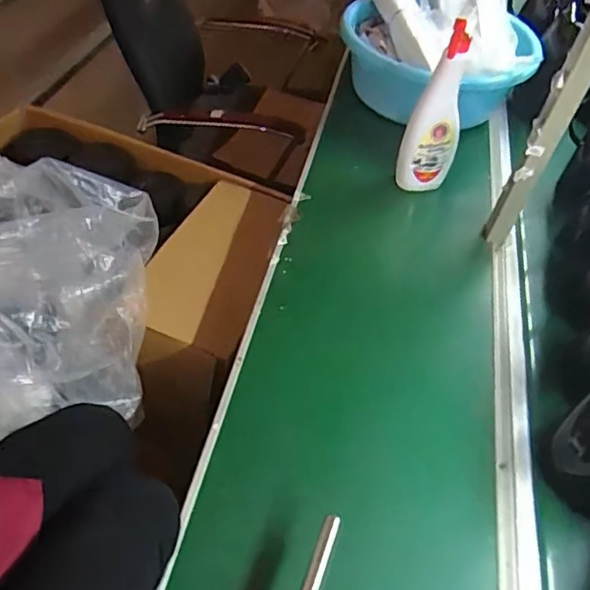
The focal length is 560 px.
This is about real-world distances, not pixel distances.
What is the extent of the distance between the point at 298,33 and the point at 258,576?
1533mm

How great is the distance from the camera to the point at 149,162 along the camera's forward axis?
1169 millimetres

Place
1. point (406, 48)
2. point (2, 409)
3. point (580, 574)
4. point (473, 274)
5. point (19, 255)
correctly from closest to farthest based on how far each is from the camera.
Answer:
1. point (580, 574)
2. point (2, 409)
3. point (19, 255)
4. point (473, 274)
5. point (406, 48)

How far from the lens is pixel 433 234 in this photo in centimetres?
93.5

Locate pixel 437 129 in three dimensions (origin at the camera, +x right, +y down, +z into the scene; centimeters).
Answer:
(22.7, -26.3, 88.7)

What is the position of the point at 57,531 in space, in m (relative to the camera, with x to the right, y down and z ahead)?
(-0.214, 0.214, 0.509)

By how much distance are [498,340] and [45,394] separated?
2.026ft

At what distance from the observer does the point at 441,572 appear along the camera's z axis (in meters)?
0.572

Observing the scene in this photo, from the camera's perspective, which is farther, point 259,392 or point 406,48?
point 406,48

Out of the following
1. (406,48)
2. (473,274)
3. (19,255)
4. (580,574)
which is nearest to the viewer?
(580,574)

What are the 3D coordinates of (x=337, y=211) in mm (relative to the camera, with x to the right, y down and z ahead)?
(72, -142, 952)

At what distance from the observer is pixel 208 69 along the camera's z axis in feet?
5.729

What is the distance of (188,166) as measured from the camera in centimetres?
115.2

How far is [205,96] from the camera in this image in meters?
1.706

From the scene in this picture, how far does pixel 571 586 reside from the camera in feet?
2.092

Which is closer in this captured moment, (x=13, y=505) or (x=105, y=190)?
(x=13, y=505)

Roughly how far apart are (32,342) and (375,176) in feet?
2.082

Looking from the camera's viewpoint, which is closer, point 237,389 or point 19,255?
point 237,389

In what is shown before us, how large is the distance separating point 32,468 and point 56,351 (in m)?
0.171

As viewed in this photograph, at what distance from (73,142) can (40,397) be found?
2.036 feet

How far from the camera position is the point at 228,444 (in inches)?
25.50

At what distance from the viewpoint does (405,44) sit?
1110 millimetres
